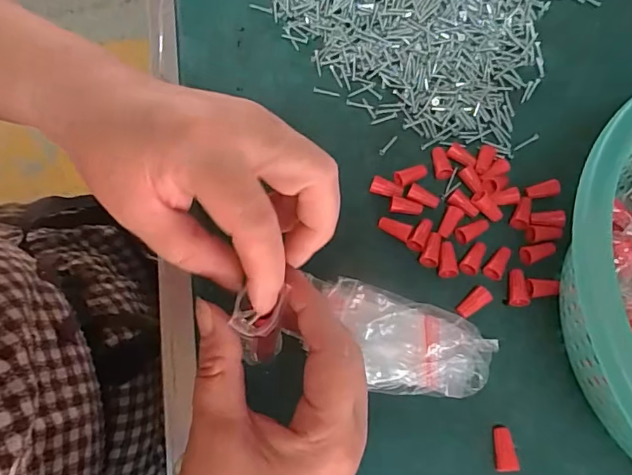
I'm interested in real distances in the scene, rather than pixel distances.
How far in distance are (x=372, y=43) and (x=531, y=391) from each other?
274 millimetres

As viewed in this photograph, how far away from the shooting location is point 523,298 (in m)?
0.315

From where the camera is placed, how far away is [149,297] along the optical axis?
422 mm

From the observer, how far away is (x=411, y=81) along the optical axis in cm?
37.7

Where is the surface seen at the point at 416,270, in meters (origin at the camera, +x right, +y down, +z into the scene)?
(0.066, 0.022, 0.327)

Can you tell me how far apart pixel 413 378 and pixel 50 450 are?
0.646 feet

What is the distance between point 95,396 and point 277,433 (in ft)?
0.505

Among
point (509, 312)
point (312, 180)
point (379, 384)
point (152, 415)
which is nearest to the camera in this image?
point (312, 180)

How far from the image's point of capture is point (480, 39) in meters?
0.389

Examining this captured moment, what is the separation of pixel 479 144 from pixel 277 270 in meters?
0.232

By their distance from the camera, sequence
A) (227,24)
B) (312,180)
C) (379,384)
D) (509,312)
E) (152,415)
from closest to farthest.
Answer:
(312,180) → (379,384) → (509,312) → (152,415) → (227,24)

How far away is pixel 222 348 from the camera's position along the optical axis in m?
0.208

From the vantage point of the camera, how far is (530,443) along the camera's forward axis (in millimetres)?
294

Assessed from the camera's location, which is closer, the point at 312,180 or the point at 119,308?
the point at 312,180

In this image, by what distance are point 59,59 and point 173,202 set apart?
0.297 ft

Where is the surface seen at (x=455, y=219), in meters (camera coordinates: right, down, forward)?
(0.094, -0.012, 0.335)

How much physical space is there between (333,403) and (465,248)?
0.170 meters

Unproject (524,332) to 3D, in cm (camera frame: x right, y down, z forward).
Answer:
(13.4, 6.1, 31.8)

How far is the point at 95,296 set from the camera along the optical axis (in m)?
0.374

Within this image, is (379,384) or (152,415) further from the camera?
(152,415)

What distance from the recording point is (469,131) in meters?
0.368

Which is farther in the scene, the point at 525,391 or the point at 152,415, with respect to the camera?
the point at 152,415

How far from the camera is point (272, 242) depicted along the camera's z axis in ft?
0.638
